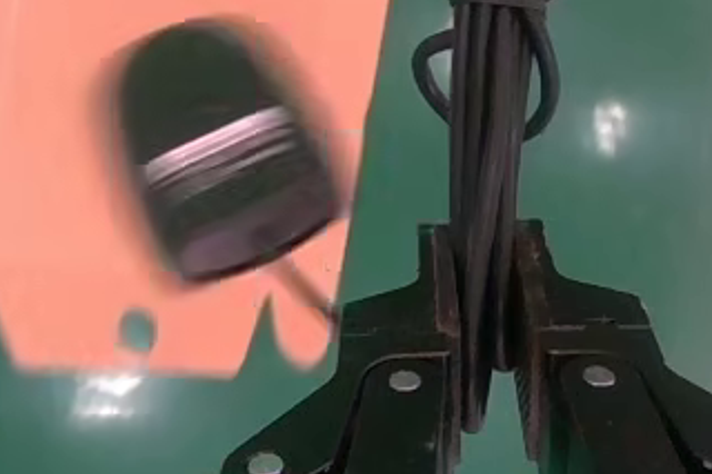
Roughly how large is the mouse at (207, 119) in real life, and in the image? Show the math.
True size ≈ 14.0 cm
Edge pixels: (169, 25), (267, 264)
Size in pixels = √((267 − 169)² + (264 − 25)²) = 258 px
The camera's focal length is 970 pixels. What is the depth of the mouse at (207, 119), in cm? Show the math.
Distance = focal length × true size / size in pixels = 970 × 14.0 / 258 = 52.6 cm
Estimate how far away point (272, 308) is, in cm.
57.6
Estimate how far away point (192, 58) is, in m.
0.491
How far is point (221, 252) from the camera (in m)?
0.519
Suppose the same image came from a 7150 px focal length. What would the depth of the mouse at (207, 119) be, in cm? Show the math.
Distance = focal length × true size / size in pixels = 7150 × 14.0 / 258 = 388.0 cm
